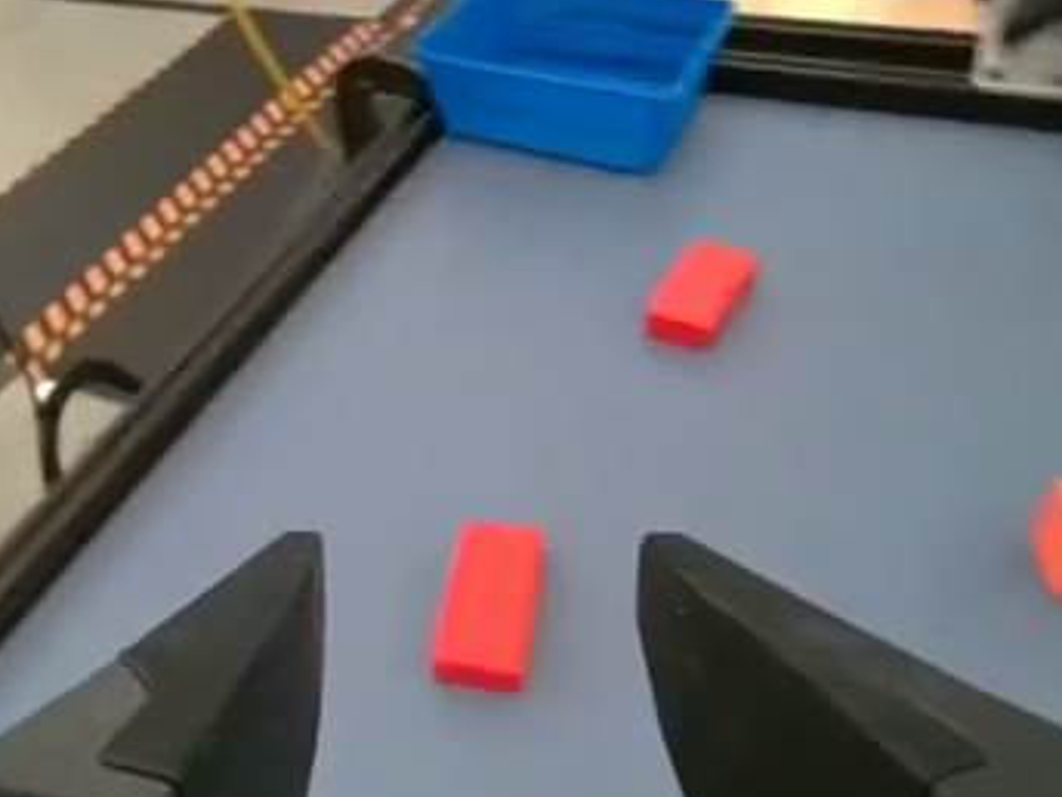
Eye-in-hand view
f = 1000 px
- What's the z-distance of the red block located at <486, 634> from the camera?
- 0.338 meters
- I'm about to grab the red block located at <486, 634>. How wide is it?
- 0.032 meters
